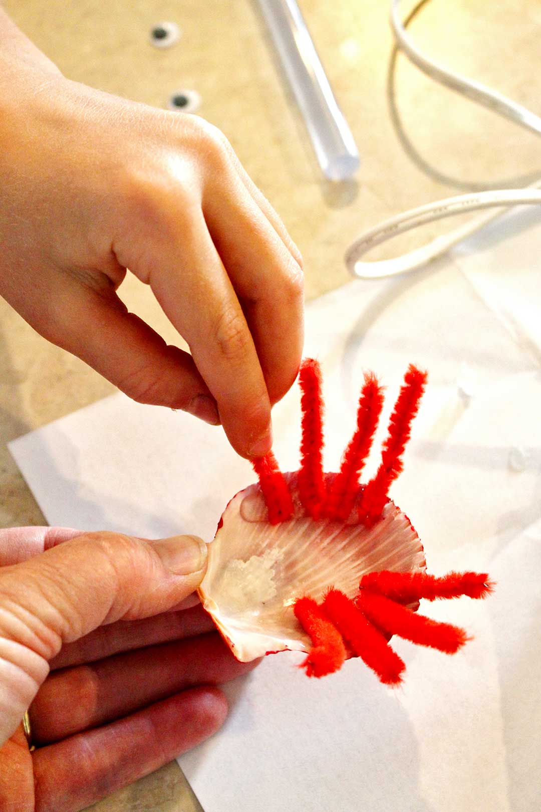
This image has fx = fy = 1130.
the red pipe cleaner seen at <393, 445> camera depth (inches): 14
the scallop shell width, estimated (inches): 3
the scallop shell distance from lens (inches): 14
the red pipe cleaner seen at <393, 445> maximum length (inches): 2
